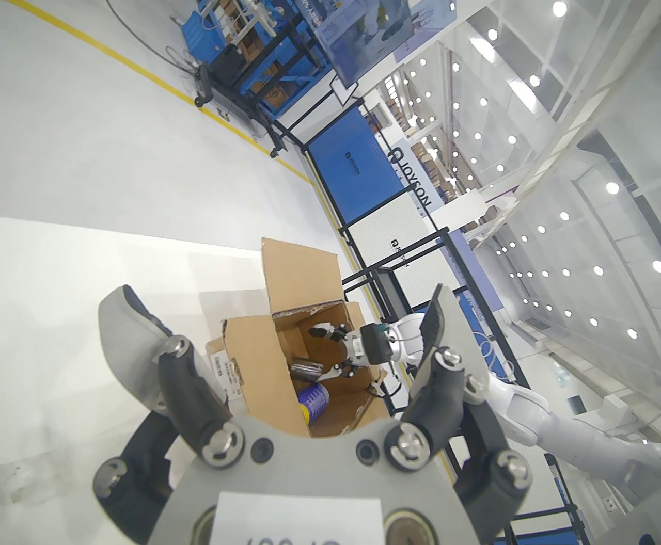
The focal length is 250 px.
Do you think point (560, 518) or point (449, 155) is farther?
point (449, 155)

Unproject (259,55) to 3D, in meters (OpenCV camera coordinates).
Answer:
(-0.516, -2.019, 2.152)

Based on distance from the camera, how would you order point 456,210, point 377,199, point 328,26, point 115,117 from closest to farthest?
point 115,117, point 328,26, point 377,199, point 456,210

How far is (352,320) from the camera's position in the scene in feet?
2.084

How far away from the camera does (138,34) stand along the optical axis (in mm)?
1691

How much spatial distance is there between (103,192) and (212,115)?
4.814 ft

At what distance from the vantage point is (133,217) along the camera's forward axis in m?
1.132

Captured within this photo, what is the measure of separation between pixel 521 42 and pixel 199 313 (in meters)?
5.139

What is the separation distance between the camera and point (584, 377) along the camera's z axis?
4022mm

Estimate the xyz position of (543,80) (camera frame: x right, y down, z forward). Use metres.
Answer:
(3.194, -2.763, 3.127)

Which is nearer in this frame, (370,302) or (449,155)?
(370,302)

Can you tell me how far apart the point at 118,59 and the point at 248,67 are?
114.5 cm

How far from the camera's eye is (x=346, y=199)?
3.541 meters

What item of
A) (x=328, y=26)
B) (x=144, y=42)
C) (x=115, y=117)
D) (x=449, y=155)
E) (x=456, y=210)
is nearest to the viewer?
(x=115, y=117)

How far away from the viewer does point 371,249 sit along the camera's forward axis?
3.360 metres

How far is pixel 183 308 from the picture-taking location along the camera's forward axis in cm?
43.5

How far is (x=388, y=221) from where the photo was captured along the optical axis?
10.639 feet

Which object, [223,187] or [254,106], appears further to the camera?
[254,106]

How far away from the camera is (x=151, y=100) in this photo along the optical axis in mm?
1542

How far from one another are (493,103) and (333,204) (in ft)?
10.996

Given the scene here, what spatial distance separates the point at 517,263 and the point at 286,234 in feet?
18.253

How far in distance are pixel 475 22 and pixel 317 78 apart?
281.5 centimetres

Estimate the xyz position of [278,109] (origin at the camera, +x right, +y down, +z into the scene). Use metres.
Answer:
(-0.479, -2.114, 3.051)
